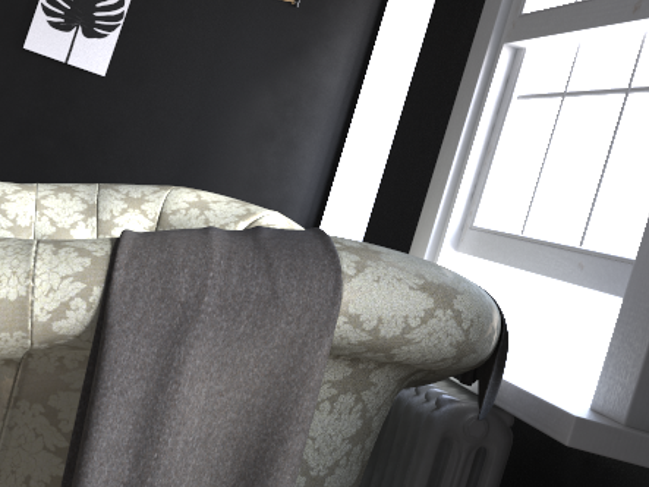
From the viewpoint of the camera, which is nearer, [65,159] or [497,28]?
[497,28]

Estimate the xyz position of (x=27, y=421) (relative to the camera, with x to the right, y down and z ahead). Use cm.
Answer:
(-53, 32, 232)

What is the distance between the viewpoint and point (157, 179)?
6.44 m

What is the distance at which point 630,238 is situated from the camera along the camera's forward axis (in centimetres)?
329

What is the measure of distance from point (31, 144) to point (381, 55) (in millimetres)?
1784

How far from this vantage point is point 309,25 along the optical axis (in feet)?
21.5

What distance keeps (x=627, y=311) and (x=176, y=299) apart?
125 centimetres

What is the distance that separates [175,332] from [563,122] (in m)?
2.08

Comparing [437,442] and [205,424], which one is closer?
[205,424]

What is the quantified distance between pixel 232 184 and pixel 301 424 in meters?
4.37

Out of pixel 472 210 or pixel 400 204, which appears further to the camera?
pixel 400 204

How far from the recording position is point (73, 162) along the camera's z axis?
634cm

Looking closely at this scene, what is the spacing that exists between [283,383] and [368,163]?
4423 mm

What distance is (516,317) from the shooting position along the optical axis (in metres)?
4.62

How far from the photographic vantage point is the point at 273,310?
2204 mm

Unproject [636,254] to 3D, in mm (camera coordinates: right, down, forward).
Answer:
(741, 26, 3070)

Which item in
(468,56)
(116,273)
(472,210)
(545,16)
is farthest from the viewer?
(468,56)

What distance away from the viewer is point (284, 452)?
2.21 m

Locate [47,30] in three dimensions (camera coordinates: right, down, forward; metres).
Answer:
(-1.32, -1.02, 6.25)

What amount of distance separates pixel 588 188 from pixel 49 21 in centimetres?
345

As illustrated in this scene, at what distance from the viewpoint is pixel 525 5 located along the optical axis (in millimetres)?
4312

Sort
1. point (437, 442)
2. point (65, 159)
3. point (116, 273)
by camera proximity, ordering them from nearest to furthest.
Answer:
point (116, 273) < point (437, 442) < point (65, 159)

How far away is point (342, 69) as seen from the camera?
6609 millimetres
